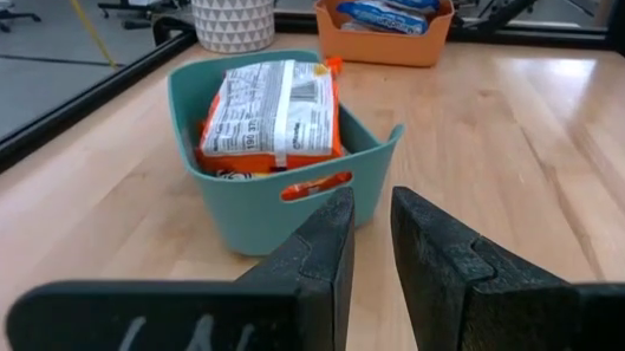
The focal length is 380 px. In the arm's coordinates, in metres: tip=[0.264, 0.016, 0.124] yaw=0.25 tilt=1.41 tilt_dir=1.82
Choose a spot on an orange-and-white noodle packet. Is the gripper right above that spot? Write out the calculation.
Orange-and-white noodle packet: pixel (272, 103)
Going straight down, the gripper lands: below the image
Offset right in the image ≈ -0.064 m
Offset up in the image ≈ 0.199 m
Image right, in the arm's axes = (cos(yaw), sin(yaw)) = (cos(0.25), sin(0.25)) = (0.969, 0.247)
Image up, in the arm's axes = (-sin(yaw), cos(yaw)) = (-0.247, 0.969)
Move = offset right · image right + offset up · image up = -0.064 · (0.969, 0.247) + 0.199 · (-0.247, 0.969) = (-0.111, 0.177) m
New position = tip + move = (0.264, 0.016) + (-0.111, 0.177) = (0.153, 0.193) m
Distance to move = √((-0.111)² + 0.177²) = 0.209 m
Lined up (within 0.02 m)? 0.209 ≥ 0.02, so no
